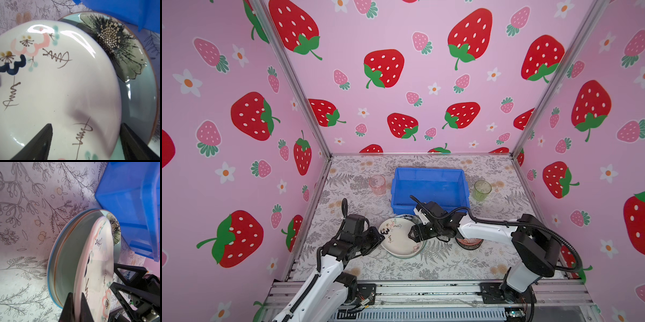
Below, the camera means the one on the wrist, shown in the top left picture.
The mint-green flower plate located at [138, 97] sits 6.4 centimetres from the gripper's fingertips.
